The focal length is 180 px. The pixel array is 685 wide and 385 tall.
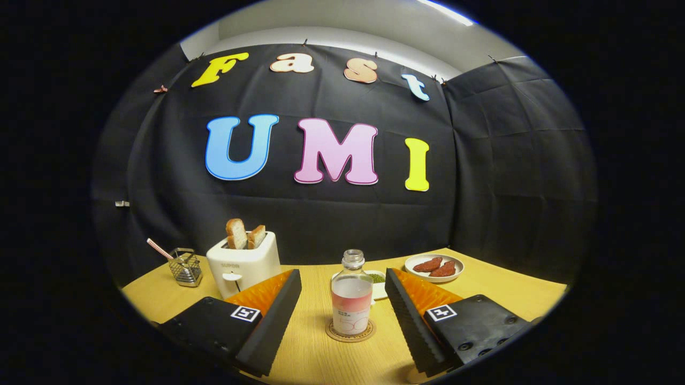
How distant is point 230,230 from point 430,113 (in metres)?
1.188

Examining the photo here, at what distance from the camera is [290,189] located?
0.609 m

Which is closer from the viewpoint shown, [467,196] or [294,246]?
[294,246]

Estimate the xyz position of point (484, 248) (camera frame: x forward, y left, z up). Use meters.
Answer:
(0.766, -0.811, -0.338)

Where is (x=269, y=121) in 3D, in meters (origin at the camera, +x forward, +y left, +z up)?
(0.575, 0.302, 0.349)

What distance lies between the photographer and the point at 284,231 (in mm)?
599

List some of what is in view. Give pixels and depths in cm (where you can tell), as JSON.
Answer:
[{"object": "white plate", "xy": [434, 267], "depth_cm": 46.4}, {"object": "small wire holder", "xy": [185, 267]}, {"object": "round cork coaster", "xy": [336, 333]}, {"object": "clear glass bottle", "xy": [351, 299]}, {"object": "wooden table", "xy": [481, 294]}, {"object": "white toaster", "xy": [243, 263], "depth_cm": 23.7}]

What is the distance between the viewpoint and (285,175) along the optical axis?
60.2 centimetres

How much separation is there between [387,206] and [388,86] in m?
0.770

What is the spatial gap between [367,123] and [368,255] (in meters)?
0.676

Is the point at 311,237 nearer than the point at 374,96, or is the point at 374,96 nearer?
the point at 311,237

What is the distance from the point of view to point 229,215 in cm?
52.6

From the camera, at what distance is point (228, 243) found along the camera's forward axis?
0.307 m

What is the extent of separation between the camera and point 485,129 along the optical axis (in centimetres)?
75.9

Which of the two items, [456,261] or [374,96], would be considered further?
[374,96]

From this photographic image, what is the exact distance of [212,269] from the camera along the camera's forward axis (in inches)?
8.70

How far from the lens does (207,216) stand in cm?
49.3

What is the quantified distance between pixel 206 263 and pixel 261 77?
91.9 centimetres
